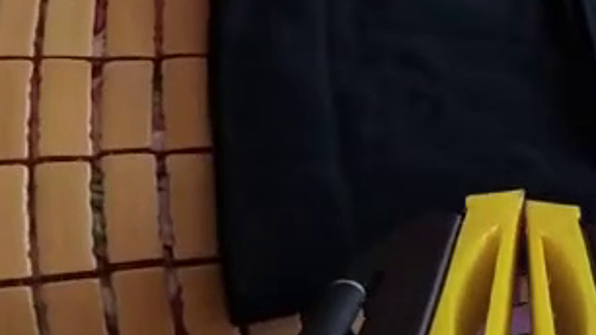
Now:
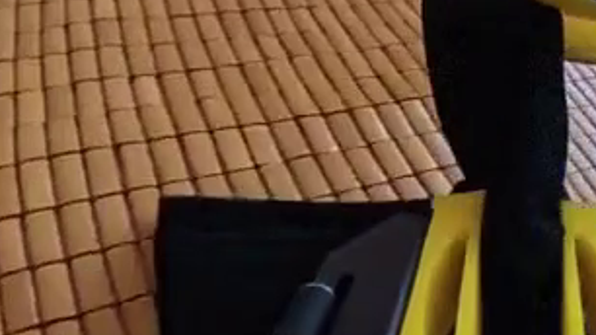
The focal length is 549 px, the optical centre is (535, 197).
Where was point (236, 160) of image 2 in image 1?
out of view
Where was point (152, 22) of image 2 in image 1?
out of view
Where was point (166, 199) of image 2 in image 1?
out of view
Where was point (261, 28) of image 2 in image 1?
out of view
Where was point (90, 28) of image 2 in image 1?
out of view
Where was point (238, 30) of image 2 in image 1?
out of view
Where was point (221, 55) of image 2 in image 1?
out of view
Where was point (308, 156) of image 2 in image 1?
out of view
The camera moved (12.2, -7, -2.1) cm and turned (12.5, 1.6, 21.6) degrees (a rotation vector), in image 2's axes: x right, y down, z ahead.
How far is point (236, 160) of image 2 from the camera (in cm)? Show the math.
Same point in image 1: out of view, so can't triangulate
Depth by eye ≈ 38.2 cm
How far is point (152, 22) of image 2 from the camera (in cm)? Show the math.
Same point in image 1: out of view, so can't triangulate
Depth by eye ≈ 42.6 cm
